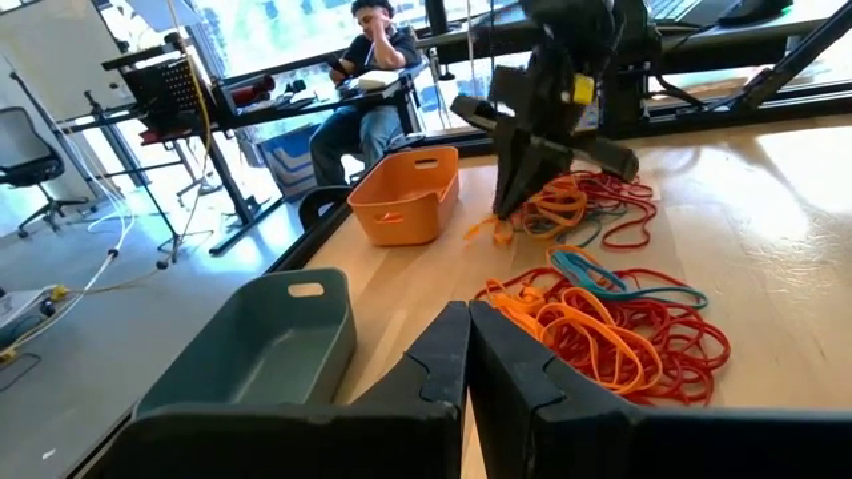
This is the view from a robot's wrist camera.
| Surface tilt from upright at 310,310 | 11° |
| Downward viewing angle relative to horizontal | 28° |
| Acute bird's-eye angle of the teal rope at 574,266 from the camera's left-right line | 42° |
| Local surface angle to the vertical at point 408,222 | 0° |
